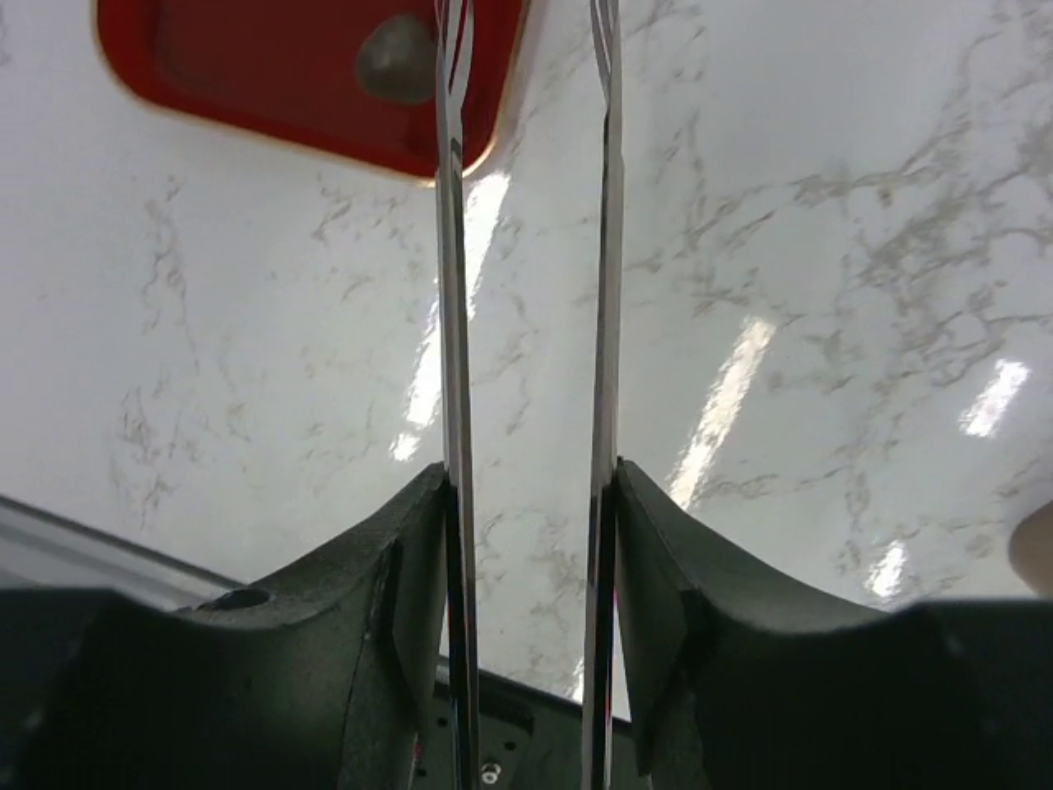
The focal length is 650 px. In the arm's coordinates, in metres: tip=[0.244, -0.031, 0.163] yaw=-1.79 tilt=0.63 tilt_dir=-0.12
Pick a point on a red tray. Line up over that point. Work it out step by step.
Red tray: at (265, 66)
Spot straight below the gripper: (555, 353)
Error right in the image ≈ -0.123 m
Error up in the image ≈ 0.123 m
Image right, in the arm's axes = (cos(yaw), sin(yaw)) = (cos(-1.79), sin(-1.79)) = (-0.217, -0.976)
Image up, in the arm's axes = (-sin(yaw), cos(yaw)) = (0.976, -0.217)
Move = error right × image right + error up × image up = -0.123 × (-0.217, -0.976) + 0.123 × (0.976, -0.217) = (0.147, 0.093) m
Goal = tip + move = (0.244, -0.031) + (0.147, 0.093) = (0.391, 0.062) m
Distance to move = √(0.147² + 0.093²) = 0.174 m
Lined up before moving (within 0.02 m)? 0.174 ≥ 0.02, so no
